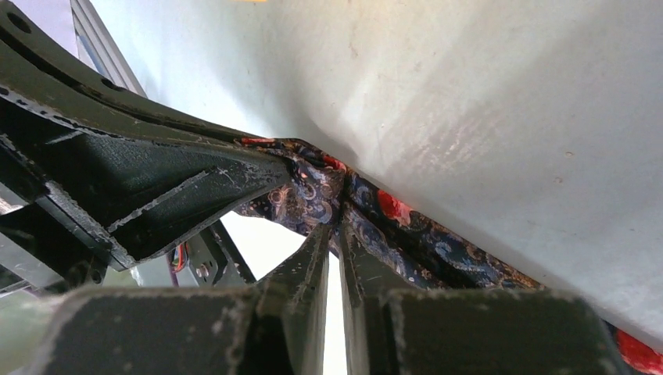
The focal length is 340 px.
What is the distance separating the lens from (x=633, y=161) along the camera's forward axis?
8.4 centimetres

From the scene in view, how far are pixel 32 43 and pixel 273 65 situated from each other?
0.10 metres

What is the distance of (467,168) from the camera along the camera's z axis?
117 millimetres

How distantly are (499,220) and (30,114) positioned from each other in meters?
0.16

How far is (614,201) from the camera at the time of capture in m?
0.09

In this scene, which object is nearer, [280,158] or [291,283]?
[291,283]

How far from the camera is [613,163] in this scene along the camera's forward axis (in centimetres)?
8.7

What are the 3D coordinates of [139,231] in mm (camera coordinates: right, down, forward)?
(-89, 20, 152)

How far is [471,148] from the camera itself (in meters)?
0.11

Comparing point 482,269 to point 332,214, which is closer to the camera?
point 482,269

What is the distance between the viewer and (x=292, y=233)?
0.697ft

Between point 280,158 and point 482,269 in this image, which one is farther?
point 280,158

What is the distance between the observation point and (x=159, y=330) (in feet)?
0.10

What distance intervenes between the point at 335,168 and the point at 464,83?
0.07 m

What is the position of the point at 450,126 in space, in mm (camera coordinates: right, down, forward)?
(40, -21, 117)

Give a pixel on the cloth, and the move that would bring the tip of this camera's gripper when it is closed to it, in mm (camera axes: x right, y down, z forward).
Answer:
(406, 234), offset (30, 1, -12)

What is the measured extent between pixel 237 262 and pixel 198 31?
0.610 ft

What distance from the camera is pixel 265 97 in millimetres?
190
